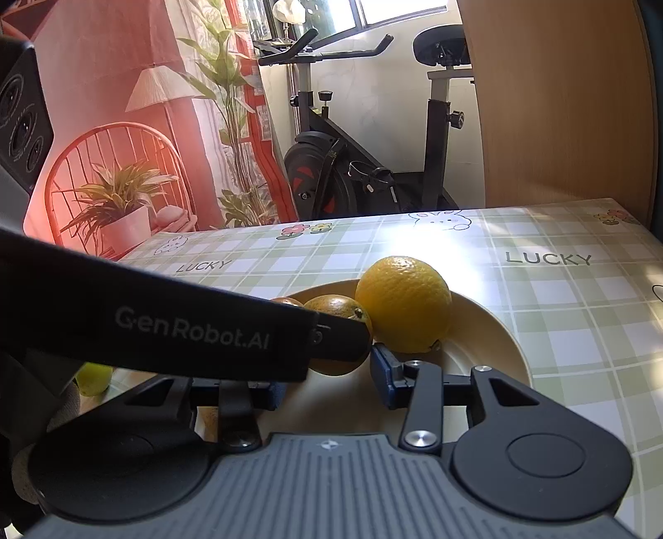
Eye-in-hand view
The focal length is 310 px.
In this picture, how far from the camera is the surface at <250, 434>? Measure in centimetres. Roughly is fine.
The distance between the lens and the surface at <250, 434> is 6 cm.
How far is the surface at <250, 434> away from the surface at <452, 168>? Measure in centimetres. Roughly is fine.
The real-world distance between the surface at <250, 434> and the surface at <452, 168> is approximately 123 cm.
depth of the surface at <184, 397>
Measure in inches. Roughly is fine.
The estimated depth of the surface at <184, 397> from the camera is 3 in.
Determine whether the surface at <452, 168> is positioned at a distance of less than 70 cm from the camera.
No
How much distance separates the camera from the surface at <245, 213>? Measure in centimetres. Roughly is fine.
The distance from the camera to the surface at <245, 213> is 104 cm.
